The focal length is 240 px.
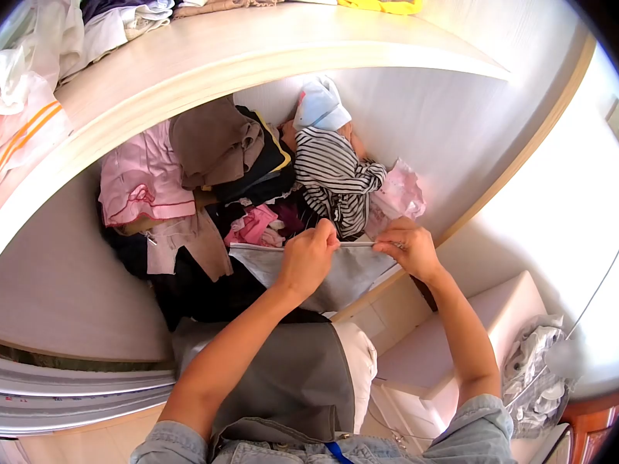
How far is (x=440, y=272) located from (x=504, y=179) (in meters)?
0.226

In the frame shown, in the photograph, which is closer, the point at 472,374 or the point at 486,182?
the point at 472,374

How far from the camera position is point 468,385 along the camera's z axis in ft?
0.754

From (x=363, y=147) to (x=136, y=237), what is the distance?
27.15 inches

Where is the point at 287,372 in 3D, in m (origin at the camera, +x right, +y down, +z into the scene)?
(-0.034, 0.234, 0.348)

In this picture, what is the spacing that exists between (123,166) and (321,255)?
0.457 m

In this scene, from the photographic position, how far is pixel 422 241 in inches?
12.80

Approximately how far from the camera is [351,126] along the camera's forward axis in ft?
2.230

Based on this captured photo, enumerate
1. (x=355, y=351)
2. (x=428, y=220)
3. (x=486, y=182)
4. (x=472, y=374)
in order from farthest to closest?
(x=428, y=220), (x=486, y=182), (x=355, y=351), (x=472, y=374)

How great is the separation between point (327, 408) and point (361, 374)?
4.39 inches

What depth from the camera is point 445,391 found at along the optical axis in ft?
0.859

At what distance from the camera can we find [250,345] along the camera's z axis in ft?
0.874

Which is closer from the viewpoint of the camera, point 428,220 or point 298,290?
point 298,290

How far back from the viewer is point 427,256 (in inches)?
12.70

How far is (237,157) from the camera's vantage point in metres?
0.442

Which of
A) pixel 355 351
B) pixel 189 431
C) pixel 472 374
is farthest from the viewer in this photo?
pixel 355 351

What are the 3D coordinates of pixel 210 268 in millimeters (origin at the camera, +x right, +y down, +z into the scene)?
(-244, 89, 554)

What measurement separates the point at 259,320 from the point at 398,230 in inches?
9.53

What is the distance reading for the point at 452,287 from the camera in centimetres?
30.3

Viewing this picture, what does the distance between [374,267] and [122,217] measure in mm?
507

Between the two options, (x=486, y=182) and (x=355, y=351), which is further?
(x=486, y=182)

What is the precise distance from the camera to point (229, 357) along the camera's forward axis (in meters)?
0.244

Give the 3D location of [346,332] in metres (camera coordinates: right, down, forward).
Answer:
(0.064, 0.166, 0.370)
